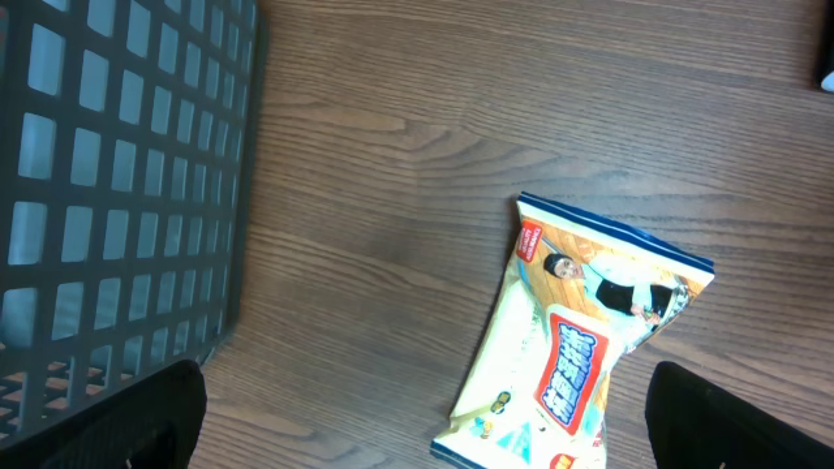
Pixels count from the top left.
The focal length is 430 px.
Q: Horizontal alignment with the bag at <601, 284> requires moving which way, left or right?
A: right
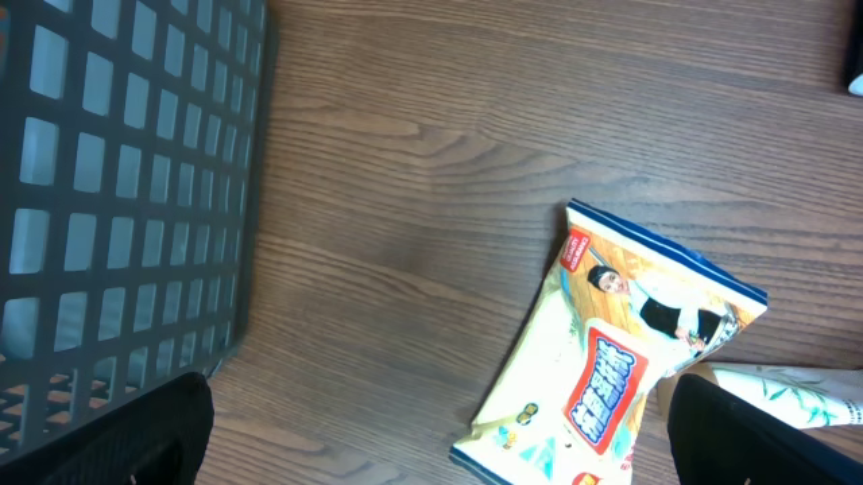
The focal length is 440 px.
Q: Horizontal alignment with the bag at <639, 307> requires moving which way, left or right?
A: right
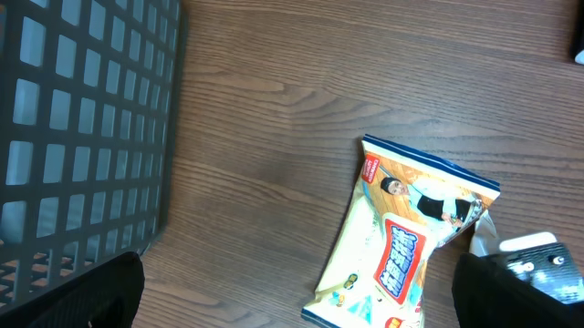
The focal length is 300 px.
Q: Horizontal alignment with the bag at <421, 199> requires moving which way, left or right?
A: right
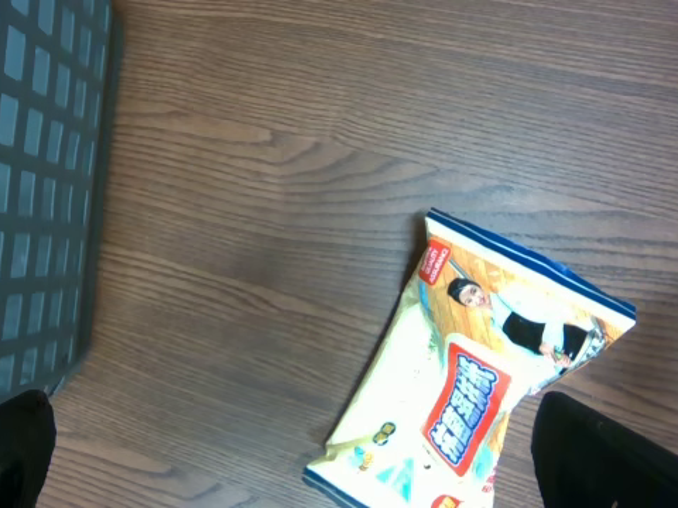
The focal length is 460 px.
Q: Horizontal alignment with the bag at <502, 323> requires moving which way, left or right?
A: right
